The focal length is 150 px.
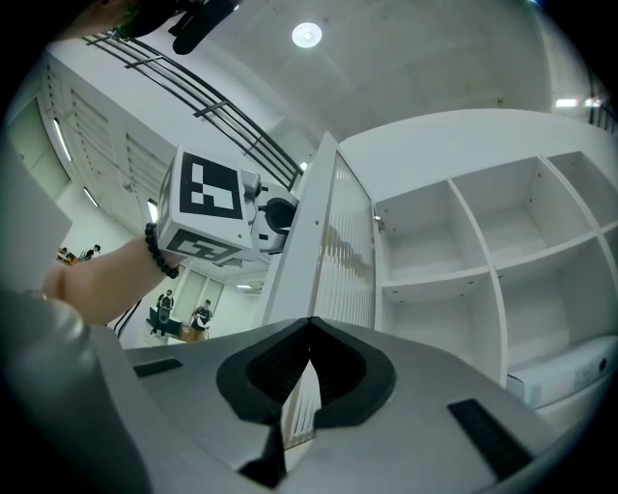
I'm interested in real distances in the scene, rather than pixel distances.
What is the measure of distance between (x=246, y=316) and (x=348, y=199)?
246.01 inches

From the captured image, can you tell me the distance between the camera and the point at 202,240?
0.091 metres

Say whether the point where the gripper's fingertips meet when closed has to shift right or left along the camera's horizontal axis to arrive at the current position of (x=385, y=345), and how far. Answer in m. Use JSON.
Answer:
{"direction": "right", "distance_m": 0.044}

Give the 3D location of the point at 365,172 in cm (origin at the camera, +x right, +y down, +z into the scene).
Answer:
(46.2, -59.4, 109.0)

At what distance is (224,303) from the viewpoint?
5426 mm

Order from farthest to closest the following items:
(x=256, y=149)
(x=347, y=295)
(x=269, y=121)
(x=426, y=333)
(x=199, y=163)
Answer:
(x=269, y=121)
(x=256, y=149)
(x=426, y=333)
(x=347, y=295)
(x=199, y=163)

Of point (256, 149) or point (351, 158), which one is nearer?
point (351, 158)

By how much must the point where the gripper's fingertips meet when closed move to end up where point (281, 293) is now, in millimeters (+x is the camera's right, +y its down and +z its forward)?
(-22, -2, 37)

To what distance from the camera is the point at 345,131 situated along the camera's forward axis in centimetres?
318.4

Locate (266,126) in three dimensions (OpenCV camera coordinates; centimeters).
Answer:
(-85.3, -231.1, 235.7)

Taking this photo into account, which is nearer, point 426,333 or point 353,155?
point 426,333

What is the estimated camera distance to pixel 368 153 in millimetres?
1215

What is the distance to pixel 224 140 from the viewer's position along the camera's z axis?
1282 mm

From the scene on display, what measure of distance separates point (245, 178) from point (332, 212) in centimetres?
17.2

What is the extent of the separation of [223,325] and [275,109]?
714.2 cm

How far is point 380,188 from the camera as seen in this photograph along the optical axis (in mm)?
874

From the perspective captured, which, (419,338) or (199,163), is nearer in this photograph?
(199,163)

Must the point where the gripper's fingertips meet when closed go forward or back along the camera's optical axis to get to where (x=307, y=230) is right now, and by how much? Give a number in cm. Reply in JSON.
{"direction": "forward", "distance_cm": 8.7}

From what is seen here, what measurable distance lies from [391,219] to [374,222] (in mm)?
168

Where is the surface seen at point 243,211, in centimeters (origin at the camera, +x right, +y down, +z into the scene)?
(-5.5, -2.7, 11.6)

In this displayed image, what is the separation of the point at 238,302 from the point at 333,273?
260.72 inches

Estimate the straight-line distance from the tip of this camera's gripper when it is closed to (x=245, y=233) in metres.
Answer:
0.077

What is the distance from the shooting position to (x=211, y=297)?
17.384 feet

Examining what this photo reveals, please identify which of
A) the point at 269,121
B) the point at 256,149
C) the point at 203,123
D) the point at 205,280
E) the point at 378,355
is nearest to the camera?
the point at 378,355

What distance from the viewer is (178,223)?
0.068 metres

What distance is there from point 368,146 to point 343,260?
5.192 feet

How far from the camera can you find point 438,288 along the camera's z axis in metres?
0.287
